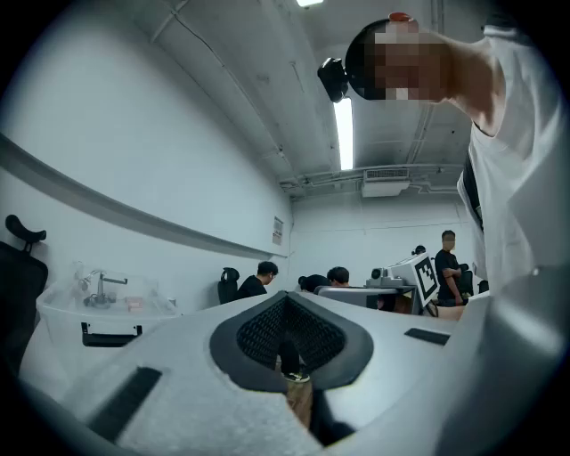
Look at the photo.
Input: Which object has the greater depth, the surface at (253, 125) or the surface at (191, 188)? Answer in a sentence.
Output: That would be the surface at (253, 125).
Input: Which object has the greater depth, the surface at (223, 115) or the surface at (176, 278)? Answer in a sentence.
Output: That would be the surface at (223, 115).
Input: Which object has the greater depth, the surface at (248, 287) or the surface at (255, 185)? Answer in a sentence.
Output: That would be the surface at (255, 185).
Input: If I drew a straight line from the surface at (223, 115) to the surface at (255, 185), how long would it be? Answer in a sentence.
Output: The distance is about 1.17 metres.
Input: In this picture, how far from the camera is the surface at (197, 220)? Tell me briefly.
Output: Approximately 1.20 metres.
